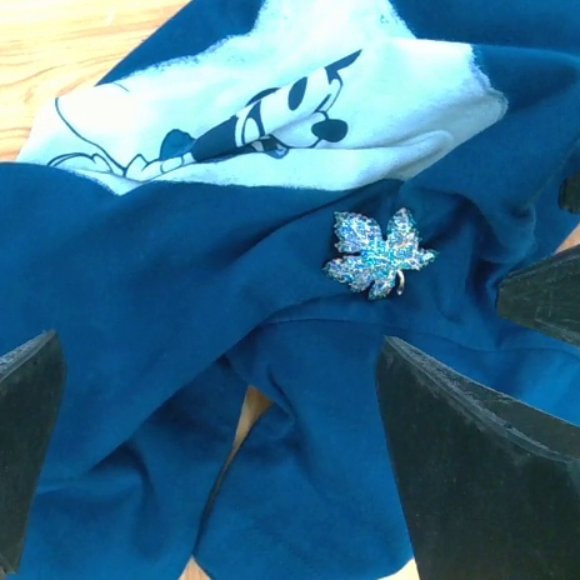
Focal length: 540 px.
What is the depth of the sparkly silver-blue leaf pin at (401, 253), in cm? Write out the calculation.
Physical size: about 3.6 cm
Endpoints: (342, 257), (437, 251)
Size in the image = sqrt((437 - 342)^2 + (257 - 251)^2) = 95 px
Depth = focal length * physical size / size in the image = 540 * 3.6 / 95 = 20.5 cm
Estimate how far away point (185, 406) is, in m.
0.210
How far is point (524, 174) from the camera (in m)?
0.165
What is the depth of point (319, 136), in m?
0.213
